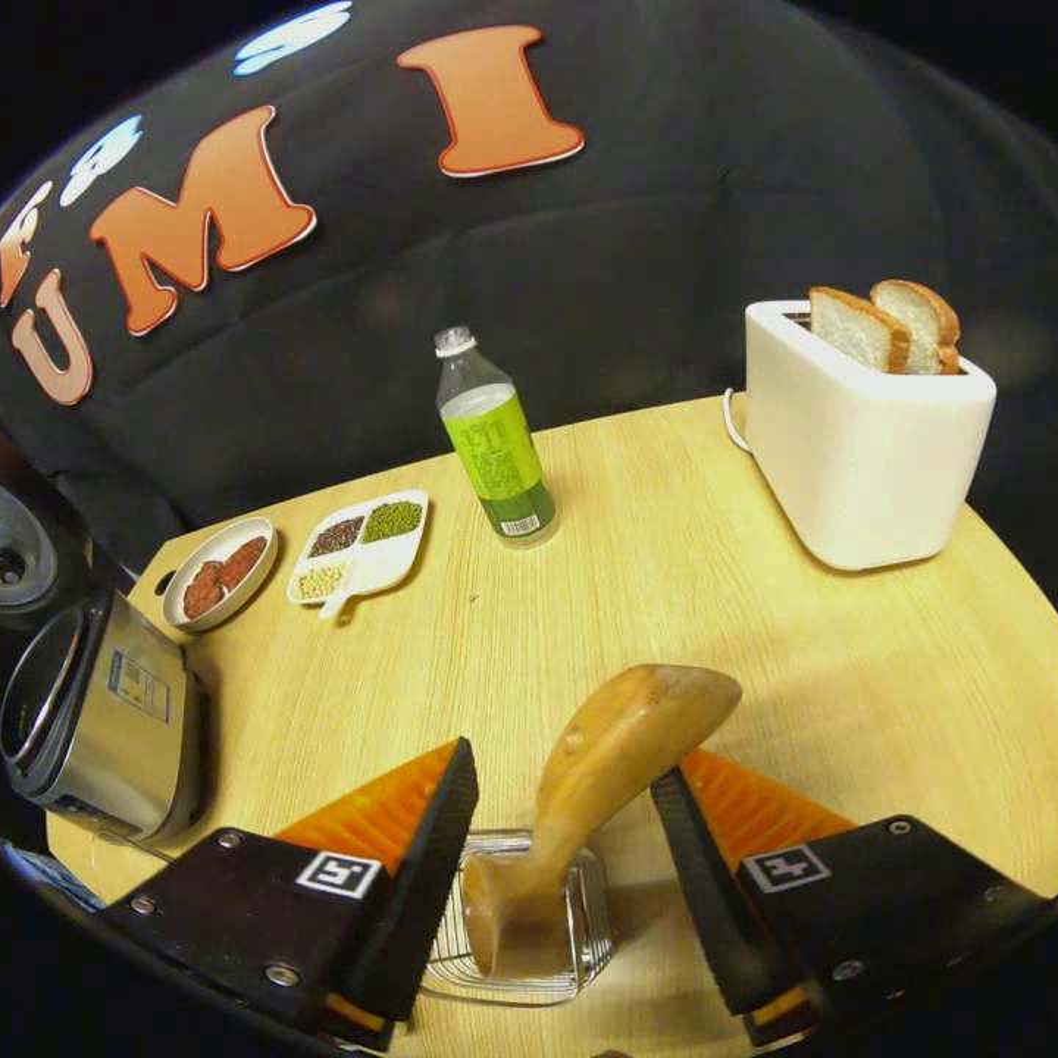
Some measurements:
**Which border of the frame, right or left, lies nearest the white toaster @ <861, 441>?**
right

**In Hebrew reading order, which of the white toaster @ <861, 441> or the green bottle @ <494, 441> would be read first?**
the white toaster

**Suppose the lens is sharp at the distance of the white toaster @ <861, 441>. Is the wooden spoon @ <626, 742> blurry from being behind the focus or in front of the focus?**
in front of the focus

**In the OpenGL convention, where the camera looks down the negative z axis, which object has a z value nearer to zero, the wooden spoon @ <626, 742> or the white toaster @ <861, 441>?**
the wooden spoon

